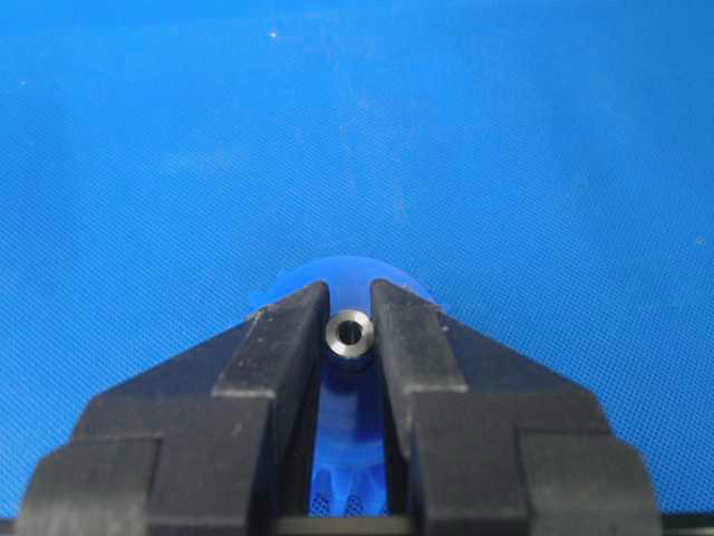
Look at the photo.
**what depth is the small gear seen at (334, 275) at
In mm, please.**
166

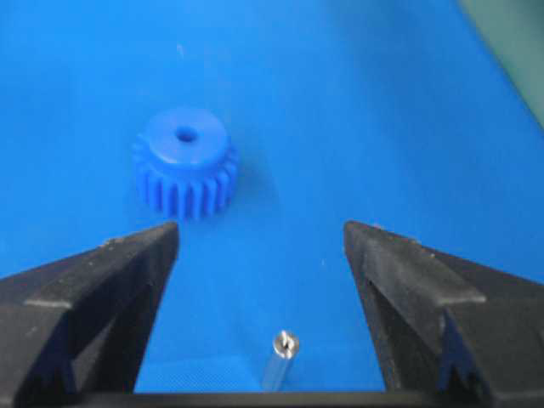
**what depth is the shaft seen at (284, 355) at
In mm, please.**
241

